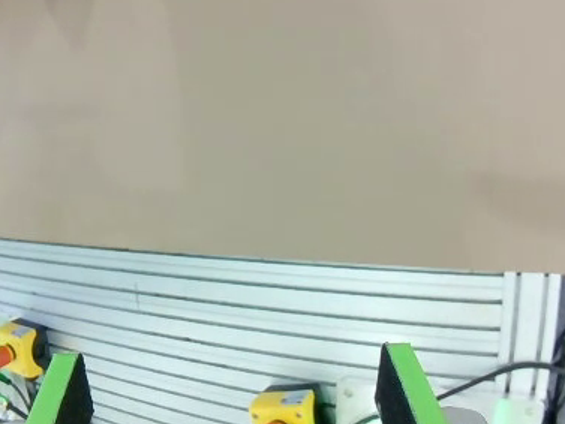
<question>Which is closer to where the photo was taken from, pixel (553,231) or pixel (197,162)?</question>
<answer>pixel (553,231)</answer>
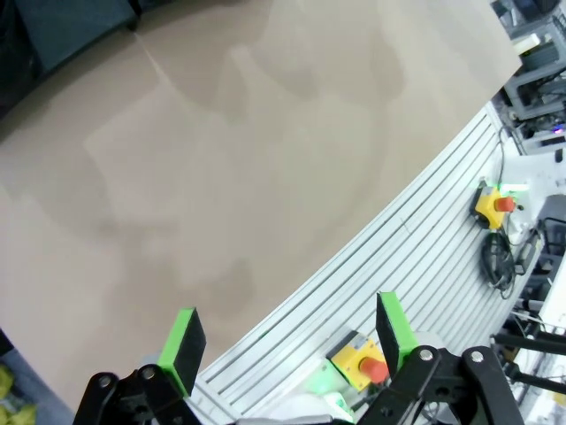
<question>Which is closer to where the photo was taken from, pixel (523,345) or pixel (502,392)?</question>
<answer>pixel (502,392)</answer>
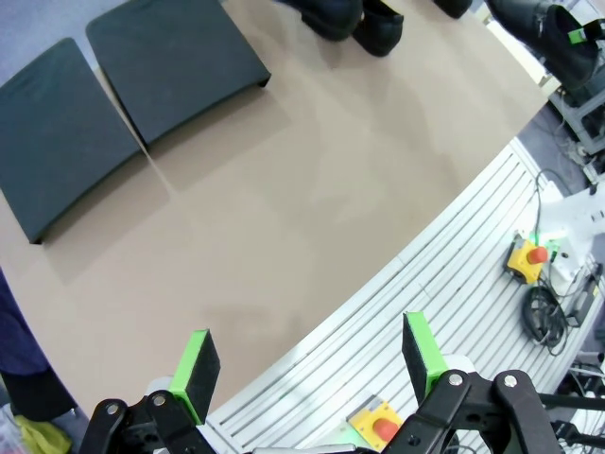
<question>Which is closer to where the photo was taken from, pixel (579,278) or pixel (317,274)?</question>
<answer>pixel (317,274)</answer>
